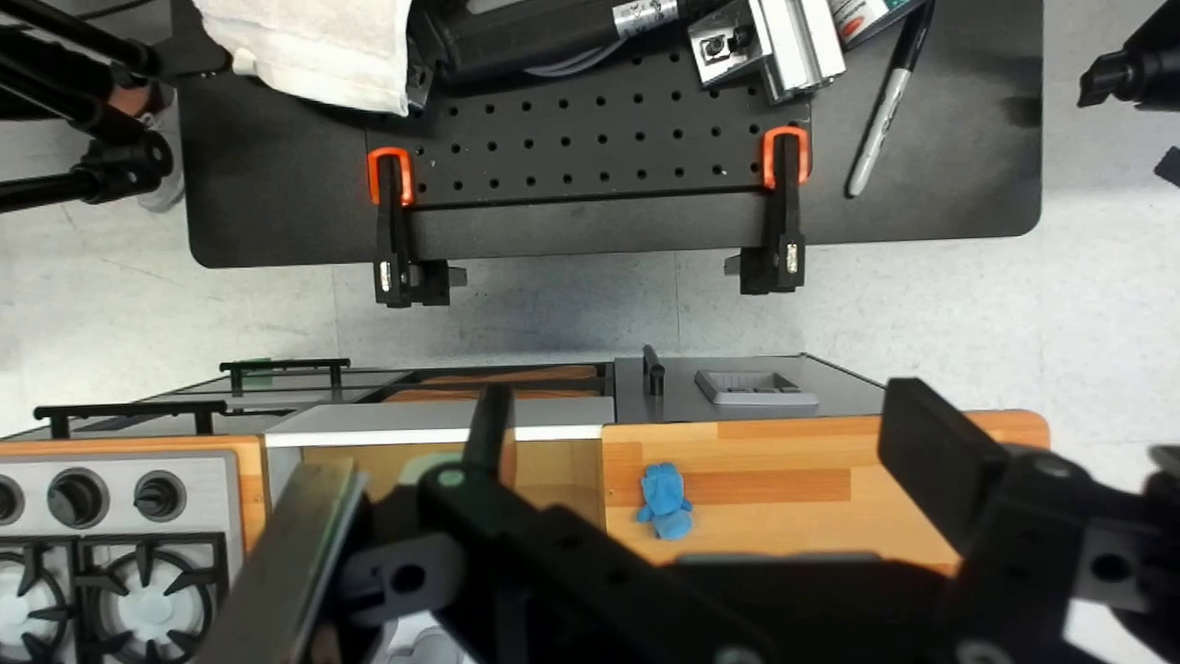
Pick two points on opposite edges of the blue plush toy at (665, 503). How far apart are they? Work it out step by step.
Real size ≈ 6.3 cm
Edge pixels: (665, 463), (665, 539)
Apparent size = 539 - 463 = 76 px
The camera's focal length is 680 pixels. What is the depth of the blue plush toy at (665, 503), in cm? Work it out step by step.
Distance from the camera = focal length * real size / apparent size = 680 * 6.3 / 76 = 56.4 cm
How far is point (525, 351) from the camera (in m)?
1.221
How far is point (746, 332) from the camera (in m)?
1.180
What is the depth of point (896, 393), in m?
0.155
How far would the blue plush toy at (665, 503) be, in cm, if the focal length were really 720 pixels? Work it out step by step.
Distance from the camera = focal length * real size / apparent size = 720 * 6.3 / 76 = 59.7 cm
